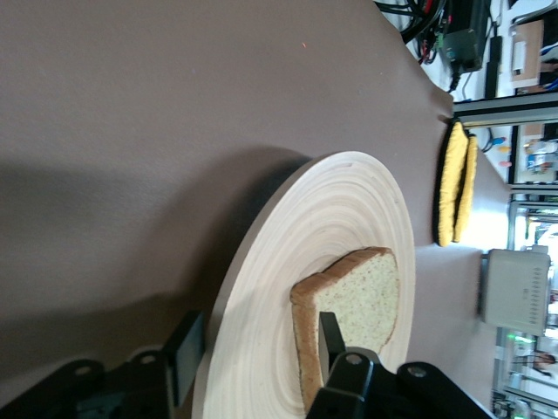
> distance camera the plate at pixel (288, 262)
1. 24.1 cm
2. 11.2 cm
1
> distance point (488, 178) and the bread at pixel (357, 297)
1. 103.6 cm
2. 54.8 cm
1
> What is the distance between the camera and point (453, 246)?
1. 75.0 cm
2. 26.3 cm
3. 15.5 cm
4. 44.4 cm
1
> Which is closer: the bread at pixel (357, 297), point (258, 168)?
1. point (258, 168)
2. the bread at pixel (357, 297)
1
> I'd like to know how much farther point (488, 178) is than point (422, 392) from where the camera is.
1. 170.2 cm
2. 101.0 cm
2
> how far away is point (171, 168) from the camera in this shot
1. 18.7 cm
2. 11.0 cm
1
